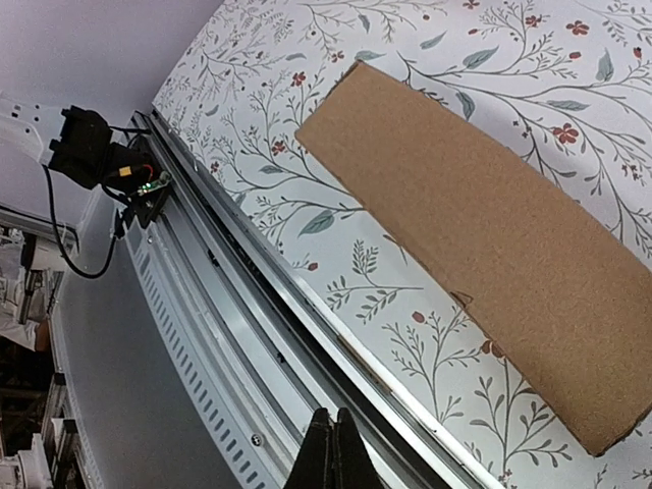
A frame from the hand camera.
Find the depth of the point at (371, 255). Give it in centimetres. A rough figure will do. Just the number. 23
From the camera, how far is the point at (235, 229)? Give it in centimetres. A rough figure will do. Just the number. 31
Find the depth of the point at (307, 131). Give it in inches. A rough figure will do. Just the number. 6
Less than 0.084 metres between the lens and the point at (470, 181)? no
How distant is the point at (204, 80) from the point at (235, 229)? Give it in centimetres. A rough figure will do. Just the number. 27
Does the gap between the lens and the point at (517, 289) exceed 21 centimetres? no
